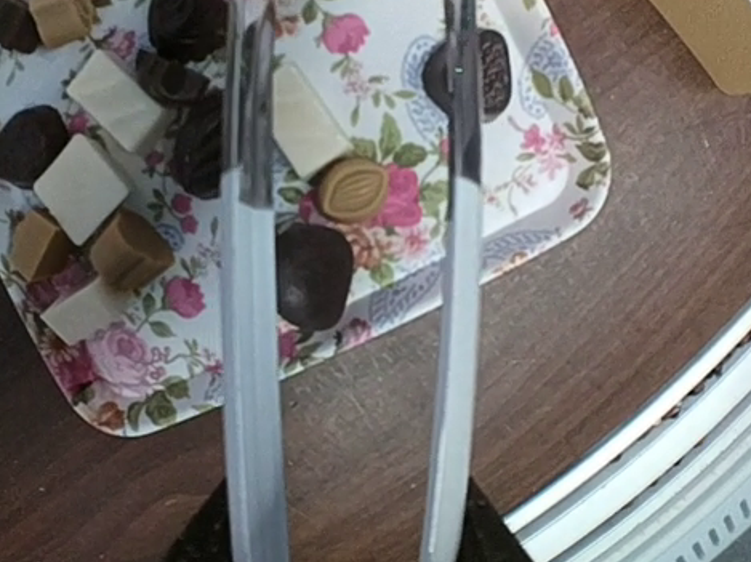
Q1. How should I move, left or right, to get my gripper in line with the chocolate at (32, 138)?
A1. left

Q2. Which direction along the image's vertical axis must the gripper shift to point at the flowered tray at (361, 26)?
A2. up

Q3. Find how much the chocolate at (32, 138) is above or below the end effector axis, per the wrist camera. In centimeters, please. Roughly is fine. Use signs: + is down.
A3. -5

